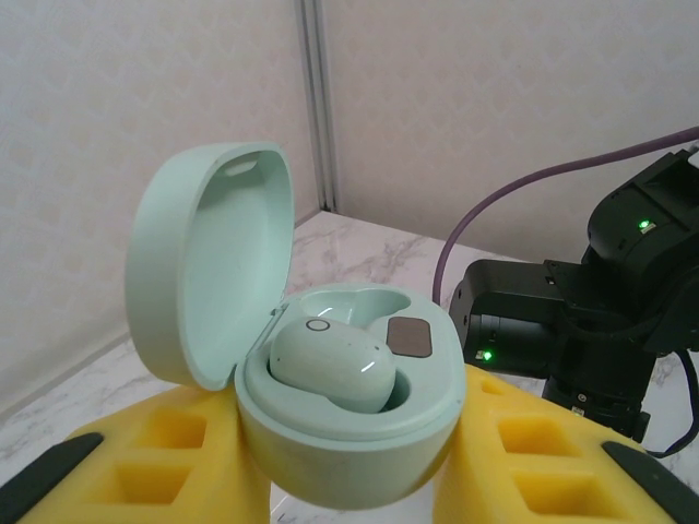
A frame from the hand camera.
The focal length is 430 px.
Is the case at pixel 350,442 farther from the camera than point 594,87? no
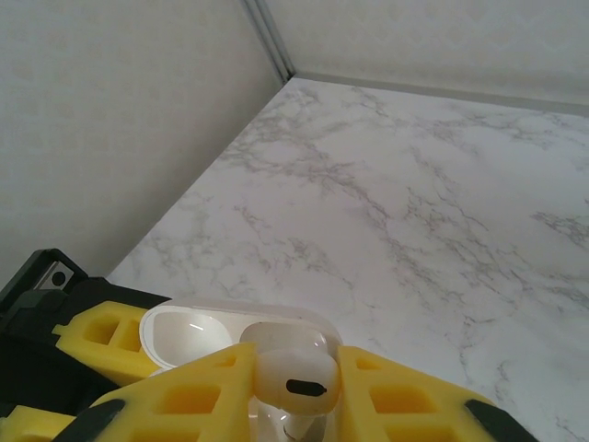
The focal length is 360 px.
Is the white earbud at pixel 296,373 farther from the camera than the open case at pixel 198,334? no
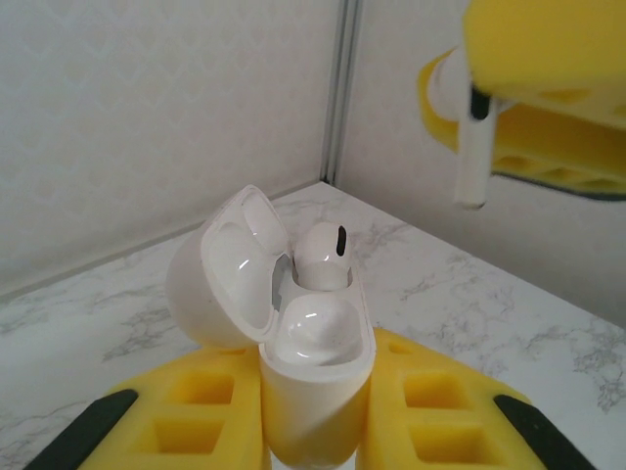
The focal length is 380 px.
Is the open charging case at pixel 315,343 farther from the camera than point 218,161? no
